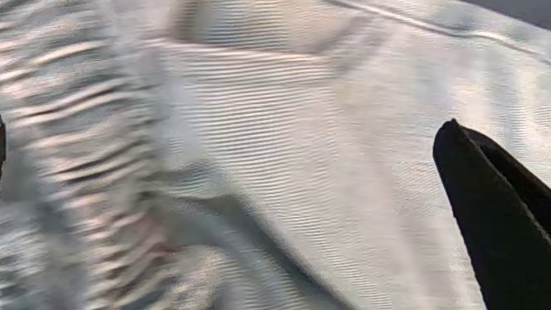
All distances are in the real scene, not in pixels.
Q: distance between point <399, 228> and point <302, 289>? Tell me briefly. About 4.4 cm, straight-line.
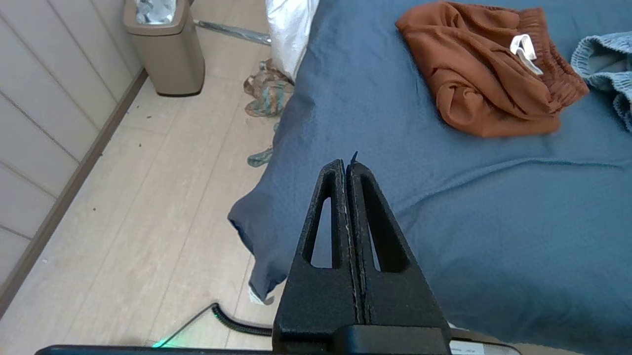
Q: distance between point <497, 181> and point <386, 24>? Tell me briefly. About 27.4 cm, straight-line.
